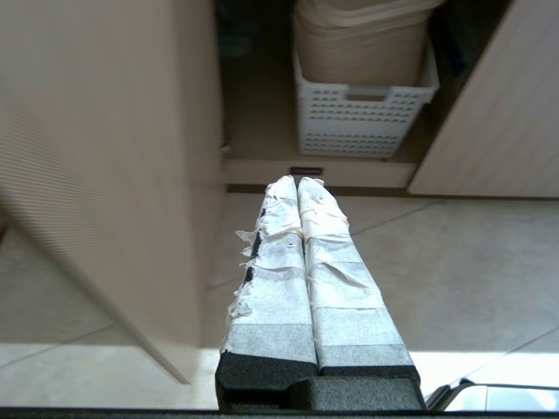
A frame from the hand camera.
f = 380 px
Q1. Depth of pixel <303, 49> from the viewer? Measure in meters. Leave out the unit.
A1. 0.688

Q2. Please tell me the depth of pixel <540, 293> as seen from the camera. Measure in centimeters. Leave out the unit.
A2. 78.6

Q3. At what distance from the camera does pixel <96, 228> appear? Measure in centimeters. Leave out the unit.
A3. 23.1

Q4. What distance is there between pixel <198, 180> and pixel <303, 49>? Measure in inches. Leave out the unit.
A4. 13.1

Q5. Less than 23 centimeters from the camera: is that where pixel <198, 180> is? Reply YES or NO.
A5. NO

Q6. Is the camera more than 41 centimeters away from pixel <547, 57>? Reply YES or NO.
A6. YES

